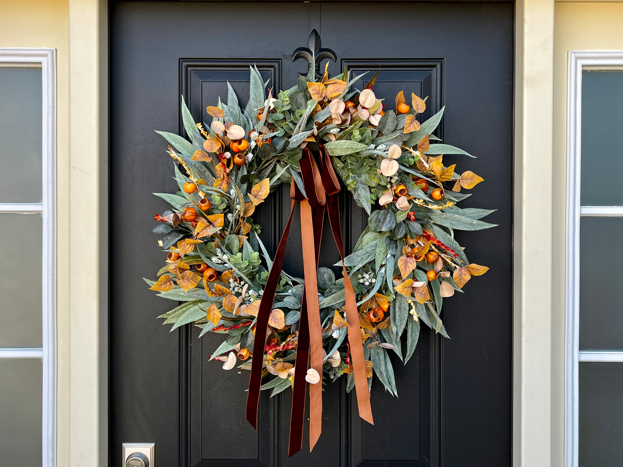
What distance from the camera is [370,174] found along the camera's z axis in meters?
0.87

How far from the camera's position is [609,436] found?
975mm

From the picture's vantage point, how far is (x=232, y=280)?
868 mm

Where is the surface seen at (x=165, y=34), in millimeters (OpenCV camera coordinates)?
(-362, -494, 957)

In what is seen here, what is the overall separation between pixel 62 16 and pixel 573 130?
1270mm

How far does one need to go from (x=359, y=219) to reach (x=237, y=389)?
20.4 inches

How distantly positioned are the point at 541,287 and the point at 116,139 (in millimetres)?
1083

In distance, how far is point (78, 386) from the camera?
0.89 meters

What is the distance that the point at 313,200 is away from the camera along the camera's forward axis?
2.75 ft

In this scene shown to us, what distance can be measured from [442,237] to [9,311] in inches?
42.3

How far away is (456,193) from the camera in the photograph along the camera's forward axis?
90 cm

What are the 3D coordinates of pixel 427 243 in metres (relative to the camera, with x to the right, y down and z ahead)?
(0.26, 0.02, 0.85)

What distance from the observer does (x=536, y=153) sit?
0.90 meters

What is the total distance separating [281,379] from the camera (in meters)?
0.90

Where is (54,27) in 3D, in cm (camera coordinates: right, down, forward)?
(-63, -50, 94)

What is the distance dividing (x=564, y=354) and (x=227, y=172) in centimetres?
92

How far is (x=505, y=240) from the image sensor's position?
0.96 m

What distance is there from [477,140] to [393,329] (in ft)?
1.68
